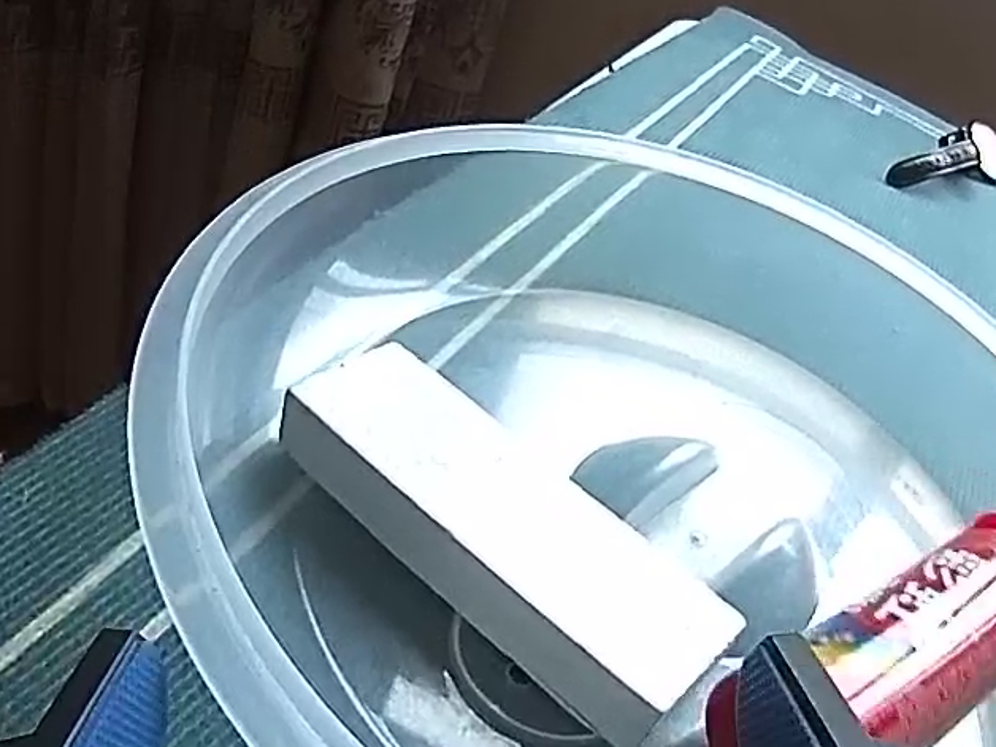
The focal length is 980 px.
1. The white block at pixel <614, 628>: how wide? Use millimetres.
about 31 millimetres
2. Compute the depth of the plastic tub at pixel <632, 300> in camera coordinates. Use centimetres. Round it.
about 26 centimetres
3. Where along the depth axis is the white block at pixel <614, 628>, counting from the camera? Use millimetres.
about 150 millimetres
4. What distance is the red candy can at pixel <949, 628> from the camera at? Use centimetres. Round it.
about 15 centimetres
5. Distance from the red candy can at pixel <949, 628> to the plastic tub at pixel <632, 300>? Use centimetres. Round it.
about 13 centimetres
